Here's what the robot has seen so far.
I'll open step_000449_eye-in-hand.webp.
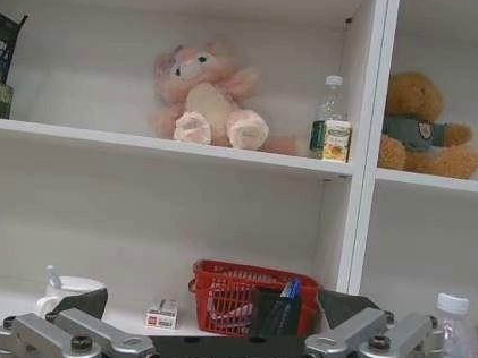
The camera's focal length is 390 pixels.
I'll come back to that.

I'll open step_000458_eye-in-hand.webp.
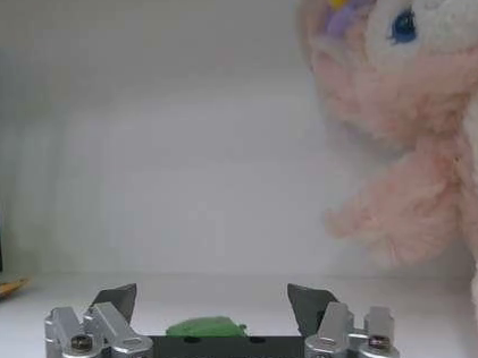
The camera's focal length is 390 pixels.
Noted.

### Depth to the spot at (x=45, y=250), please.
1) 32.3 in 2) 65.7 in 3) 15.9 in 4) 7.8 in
3)

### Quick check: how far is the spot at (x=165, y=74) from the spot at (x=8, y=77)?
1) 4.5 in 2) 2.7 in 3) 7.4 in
3)

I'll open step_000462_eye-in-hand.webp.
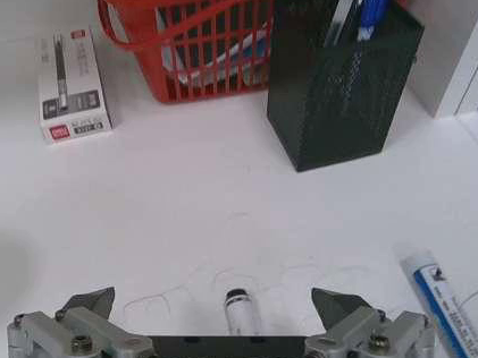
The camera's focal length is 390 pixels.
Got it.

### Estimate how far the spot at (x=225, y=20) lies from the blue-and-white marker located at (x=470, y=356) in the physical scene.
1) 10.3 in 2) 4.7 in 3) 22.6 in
1)

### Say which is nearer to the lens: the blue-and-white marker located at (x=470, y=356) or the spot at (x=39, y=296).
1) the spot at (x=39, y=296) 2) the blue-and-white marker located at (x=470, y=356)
2)

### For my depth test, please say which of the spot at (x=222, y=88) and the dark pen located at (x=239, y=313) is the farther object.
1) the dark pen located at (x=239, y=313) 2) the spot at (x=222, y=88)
2)

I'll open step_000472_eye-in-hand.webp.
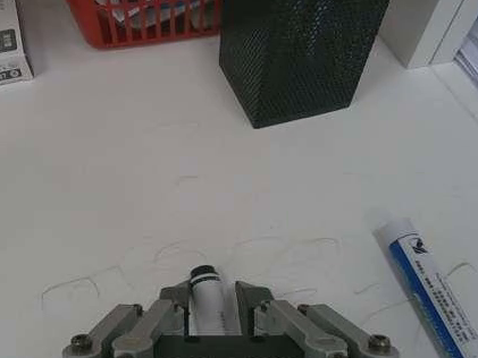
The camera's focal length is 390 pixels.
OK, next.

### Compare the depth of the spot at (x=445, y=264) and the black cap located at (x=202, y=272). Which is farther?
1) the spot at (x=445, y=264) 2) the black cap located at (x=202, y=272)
1)

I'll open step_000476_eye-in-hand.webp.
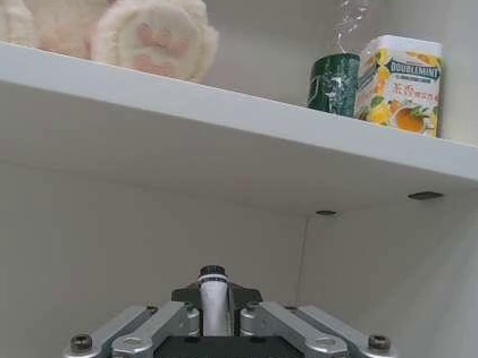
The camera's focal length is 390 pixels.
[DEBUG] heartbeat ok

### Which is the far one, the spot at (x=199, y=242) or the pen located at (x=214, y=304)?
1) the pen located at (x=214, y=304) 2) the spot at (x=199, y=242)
2)

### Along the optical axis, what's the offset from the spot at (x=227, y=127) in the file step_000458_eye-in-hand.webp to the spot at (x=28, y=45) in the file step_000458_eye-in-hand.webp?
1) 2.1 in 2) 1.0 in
1)

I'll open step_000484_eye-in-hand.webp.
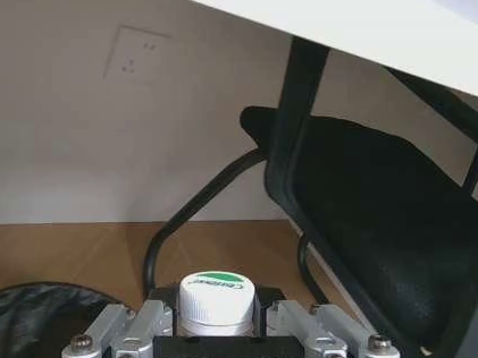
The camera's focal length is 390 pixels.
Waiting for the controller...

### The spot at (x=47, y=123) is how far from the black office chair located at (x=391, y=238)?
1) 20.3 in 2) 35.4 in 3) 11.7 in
1)

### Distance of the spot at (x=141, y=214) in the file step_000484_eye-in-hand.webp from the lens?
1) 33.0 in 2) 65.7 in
1)

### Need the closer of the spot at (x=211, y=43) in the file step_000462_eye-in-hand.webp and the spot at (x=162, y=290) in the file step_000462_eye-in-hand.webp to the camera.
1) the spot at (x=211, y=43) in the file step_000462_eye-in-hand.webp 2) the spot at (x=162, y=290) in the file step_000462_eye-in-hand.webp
2)

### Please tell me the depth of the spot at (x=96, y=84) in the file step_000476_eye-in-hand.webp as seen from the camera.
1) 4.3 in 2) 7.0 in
2)

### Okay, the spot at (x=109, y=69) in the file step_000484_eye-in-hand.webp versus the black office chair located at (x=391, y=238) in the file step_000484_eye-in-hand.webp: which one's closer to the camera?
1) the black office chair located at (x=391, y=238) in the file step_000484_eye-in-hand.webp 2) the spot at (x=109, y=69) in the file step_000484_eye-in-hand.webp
1)

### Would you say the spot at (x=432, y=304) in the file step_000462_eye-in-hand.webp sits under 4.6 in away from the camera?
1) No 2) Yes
1)

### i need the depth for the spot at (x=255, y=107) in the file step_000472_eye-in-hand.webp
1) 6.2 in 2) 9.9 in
2)

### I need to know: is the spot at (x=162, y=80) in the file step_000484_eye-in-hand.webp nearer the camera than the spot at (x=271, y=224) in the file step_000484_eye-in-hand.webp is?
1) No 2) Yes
2)

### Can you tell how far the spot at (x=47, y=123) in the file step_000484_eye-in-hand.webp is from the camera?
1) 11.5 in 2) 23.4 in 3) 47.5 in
2)

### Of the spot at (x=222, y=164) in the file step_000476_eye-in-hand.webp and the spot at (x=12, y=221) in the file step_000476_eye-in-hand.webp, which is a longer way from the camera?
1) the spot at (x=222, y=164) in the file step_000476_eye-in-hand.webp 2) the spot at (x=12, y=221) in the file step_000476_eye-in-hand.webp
2)

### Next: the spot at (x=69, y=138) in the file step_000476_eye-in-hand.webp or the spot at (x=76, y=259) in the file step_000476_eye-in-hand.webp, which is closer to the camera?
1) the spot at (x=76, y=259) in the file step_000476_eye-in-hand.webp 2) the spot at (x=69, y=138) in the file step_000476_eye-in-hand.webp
2)

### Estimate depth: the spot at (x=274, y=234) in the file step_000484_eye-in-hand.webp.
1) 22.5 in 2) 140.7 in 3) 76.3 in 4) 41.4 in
4)

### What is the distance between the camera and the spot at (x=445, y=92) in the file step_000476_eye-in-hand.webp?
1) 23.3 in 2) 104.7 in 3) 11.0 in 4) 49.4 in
3)

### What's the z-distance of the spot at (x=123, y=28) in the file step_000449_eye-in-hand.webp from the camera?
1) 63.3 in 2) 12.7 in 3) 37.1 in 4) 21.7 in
3)

